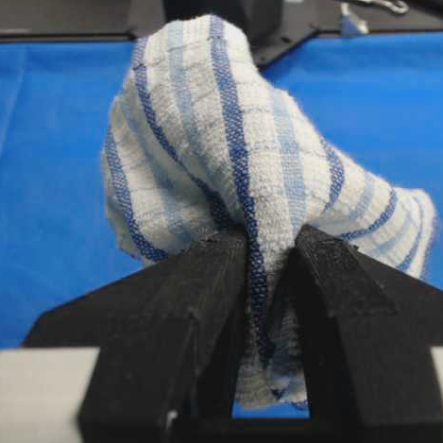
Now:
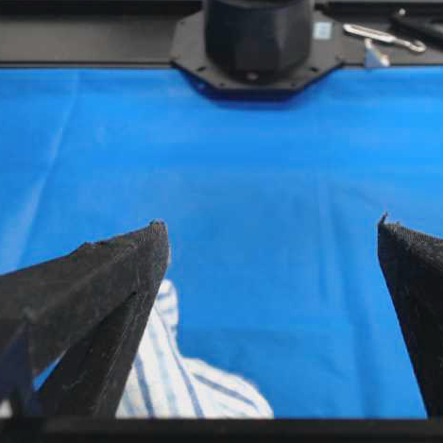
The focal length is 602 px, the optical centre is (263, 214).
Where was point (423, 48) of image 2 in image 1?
[406, 9]
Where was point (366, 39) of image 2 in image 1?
[343, 3]
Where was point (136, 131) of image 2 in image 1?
[90, 116]
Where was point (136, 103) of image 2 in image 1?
[90, 82]
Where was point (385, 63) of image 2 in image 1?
[364, 30]
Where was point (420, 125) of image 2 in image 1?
[402, 101]
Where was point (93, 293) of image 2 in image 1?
on the gripper
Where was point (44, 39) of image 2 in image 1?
out of view
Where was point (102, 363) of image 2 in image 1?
on the gripper
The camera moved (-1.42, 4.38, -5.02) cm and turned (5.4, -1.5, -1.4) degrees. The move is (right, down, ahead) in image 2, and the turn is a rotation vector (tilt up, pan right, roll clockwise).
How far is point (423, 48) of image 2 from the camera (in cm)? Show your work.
In image 1: (406, 9)
Lens distortion: small
With the camera's turn undone = (406, 9) rotated by (-5.4, 1.5, 1.4) degrees = (423, 73)
Parallax in y = 73 − 48 = 25 px
Pixels from centre = 73 − 214 = -141 px
Depth = (focal length × move down − pixels from centre × move ahead) / parallax = (602 × 4.38 − (-141) × (-5.02)) / 25 = (2636.76 − 707.82) / 25 = 1928.94 / 25 = 77.2 cm
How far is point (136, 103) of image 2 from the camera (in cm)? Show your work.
In image 1: (90, 82)
Lens distortion: small
With the camera's turn undone = (90, 82) rotated by (-5.4, 1.5, 1.4) degrees = (112, 137)
Parallax in y = 137 − 103 = 34 px
Pixels from centre = 137 − 214 = -77 px
Depth = (focal length × move down − pixels from centre × move ahead) / parallax = (602 × 4.38 − (-77) × (-5.02)) / 34 = (2636.76 − 386.54) / 34 = 2250.22 / 34 = 66.2 cm
